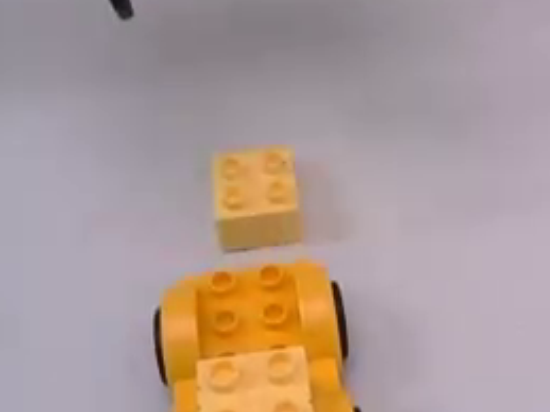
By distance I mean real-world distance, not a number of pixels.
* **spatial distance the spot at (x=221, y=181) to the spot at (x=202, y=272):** 1.8 inches.
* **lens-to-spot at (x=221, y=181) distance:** 12.9 inches.
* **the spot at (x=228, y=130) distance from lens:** 14.8 inches.
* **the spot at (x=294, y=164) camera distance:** 13.1 inches.
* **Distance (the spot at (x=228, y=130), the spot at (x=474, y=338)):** 5.8 inches.
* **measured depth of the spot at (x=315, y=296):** 10.6 inches.
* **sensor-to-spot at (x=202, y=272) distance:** 11.7 inches.
